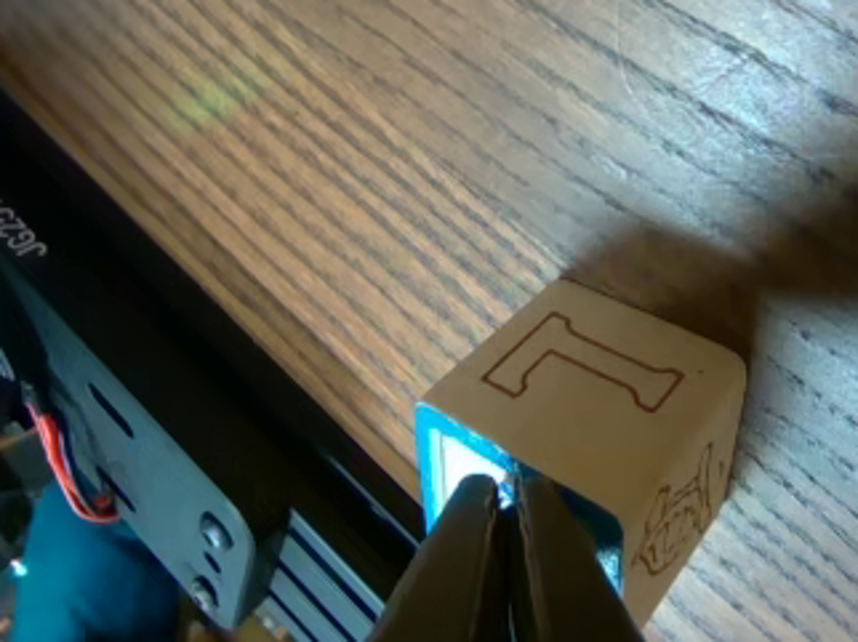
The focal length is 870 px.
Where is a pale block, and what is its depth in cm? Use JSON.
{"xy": [598, 395], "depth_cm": 10.3}
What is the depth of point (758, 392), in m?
0.110
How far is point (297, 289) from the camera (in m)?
0.172
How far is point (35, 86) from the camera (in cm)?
20.9
